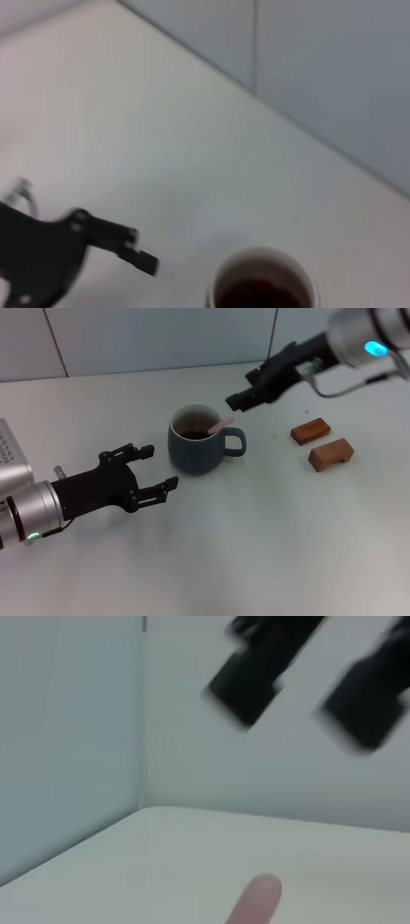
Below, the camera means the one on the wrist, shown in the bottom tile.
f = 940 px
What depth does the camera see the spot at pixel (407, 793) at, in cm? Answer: 82.4
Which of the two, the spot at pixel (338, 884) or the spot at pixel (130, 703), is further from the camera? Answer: spot at pixel (130, 703)
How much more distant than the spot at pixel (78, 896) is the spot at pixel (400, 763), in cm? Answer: 19.2
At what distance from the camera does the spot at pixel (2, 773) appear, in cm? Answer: 63.6
